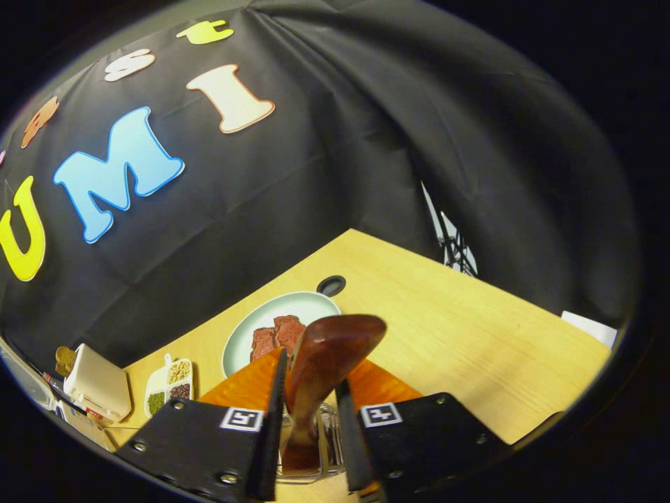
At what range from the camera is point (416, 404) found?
64 millimetres

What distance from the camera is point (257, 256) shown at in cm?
55.3

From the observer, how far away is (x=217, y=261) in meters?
0.510

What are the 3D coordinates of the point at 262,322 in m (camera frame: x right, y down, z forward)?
(-0.119, 0.137, 0.350)

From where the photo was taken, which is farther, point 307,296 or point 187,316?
point 187,316

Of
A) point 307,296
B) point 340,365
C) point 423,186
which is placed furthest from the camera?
point 423,186

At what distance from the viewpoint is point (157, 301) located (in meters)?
0.445

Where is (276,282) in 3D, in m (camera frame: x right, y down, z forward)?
(-0.124, 0.076, 0.469)

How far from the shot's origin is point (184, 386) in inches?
9.77

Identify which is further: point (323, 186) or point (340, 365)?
point (323, 186)

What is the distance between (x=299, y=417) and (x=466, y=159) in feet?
1.979

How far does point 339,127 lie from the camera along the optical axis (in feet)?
1.753

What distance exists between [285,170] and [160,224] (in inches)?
13.88

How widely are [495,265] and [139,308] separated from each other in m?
0.989

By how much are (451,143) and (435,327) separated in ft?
1.555

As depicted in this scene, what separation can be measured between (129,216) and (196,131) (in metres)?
0.298

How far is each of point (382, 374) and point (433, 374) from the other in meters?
0.135

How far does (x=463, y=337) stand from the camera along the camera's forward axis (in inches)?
8.11

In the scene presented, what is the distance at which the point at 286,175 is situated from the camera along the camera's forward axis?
20.97 inches

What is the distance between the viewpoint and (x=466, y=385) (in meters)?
0.154

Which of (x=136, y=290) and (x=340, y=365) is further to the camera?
(x=136, y=290)

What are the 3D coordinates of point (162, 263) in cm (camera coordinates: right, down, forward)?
(-42.4, 3.3, 44.1)

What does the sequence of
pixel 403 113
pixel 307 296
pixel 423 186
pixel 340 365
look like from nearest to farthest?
pixel 340 365
pixel 307 296
pixel 403 113
pixel 423 186
